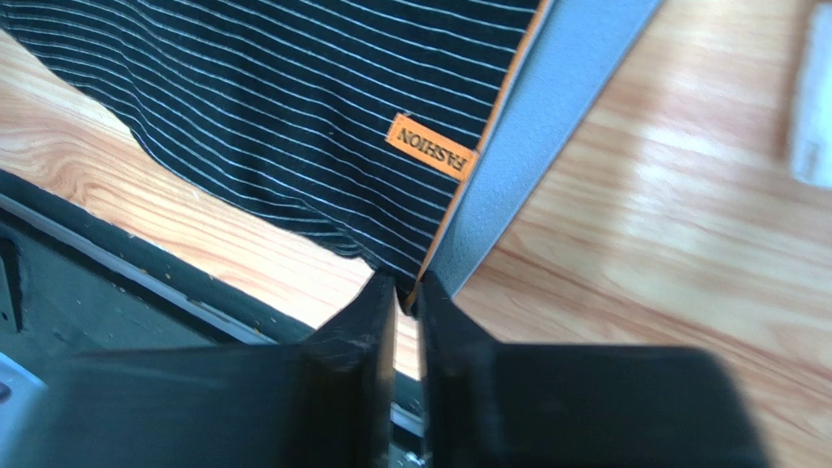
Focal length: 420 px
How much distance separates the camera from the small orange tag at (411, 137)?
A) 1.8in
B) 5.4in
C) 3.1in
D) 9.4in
B) 5.4in
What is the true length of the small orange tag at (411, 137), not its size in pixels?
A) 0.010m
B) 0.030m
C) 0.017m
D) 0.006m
B) 0.030m
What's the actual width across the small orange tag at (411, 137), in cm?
1.0cm
